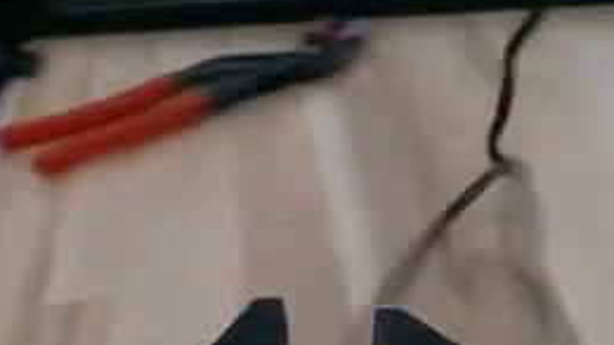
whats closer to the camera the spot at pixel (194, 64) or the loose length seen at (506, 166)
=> The loose length seen at (506, 166)
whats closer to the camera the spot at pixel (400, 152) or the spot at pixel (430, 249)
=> The spot at pixel (430, 249)
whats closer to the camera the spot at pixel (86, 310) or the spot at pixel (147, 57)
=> The spot at pixel (86, 310)
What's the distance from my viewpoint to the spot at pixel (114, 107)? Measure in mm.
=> Around 433 millimeters
